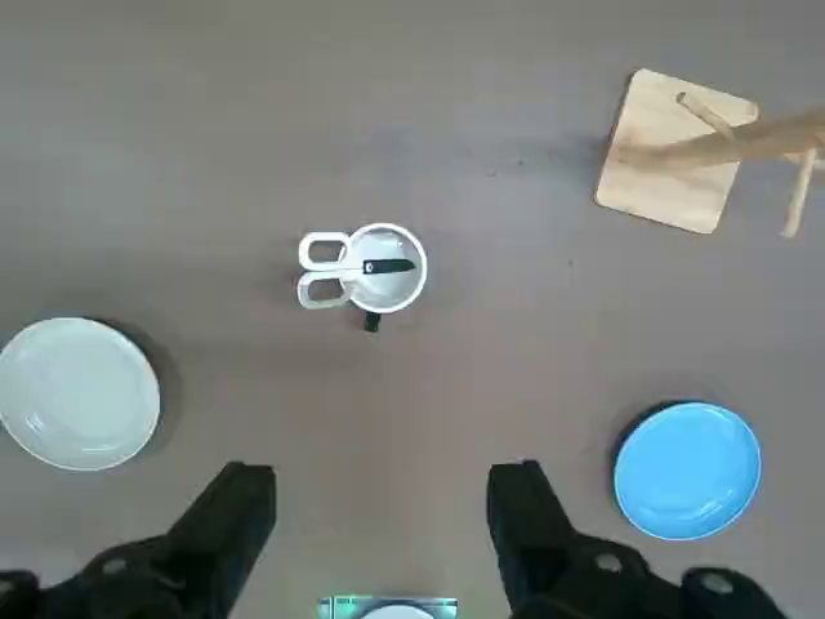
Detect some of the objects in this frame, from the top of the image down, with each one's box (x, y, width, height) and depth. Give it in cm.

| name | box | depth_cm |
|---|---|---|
| wooden mug rack | [596, 70, 229, 167] | 56.3 |
| white mug | [296, 223, 132, 92] | 57.4 |
| white plate | [0, 317, 160, 154] | 63.4 |
| blue plate | [614, 402, 148, 138] | 67.7 |

